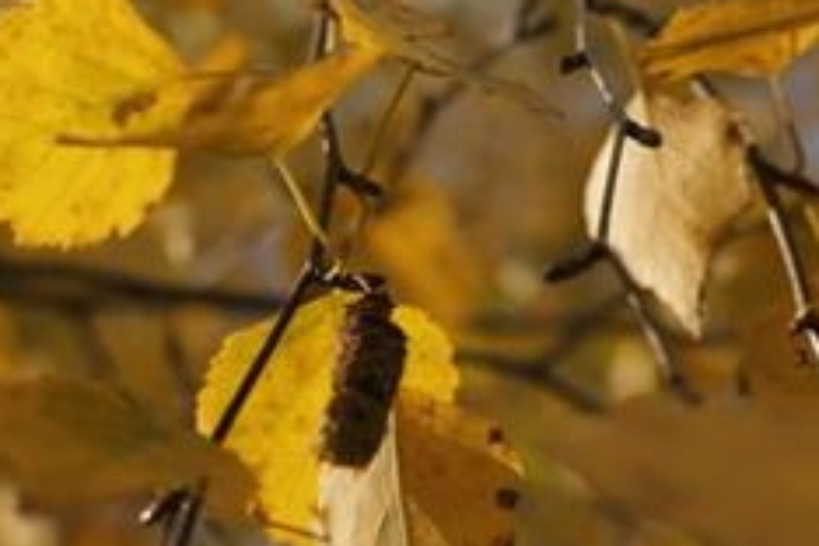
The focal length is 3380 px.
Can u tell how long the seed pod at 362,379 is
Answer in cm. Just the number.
2

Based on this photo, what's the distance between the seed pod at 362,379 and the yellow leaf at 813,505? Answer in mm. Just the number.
96

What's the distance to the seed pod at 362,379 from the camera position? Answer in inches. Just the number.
16

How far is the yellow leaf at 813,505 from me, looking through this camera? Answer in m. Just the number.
0.33

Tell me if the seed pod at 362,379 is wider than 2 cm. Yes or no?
No.

